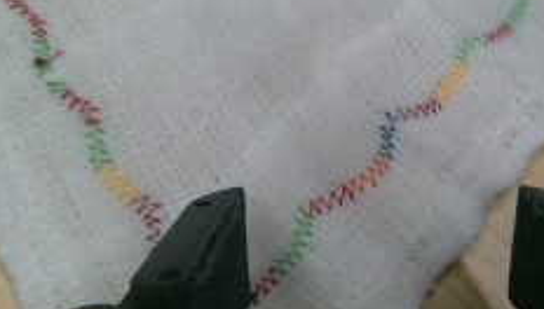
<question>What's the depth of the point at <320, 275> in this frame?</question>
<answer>11.2 cm.</answer>
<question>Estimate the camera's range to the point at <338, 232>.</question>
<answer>It's about 11.6 cm away.</answer>
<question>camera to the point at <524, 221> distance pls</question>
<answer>The point at <524, 221> sits about 8.5 cm away.</answer>
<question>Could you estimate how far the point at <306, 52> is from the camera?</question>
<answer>Looks like 13.8 cm.</answer>
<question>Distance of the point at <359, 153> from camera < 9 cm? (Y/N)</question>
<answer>N</answer>
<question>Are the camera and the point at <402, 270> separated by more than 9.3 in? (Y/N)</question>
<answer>N</answer>
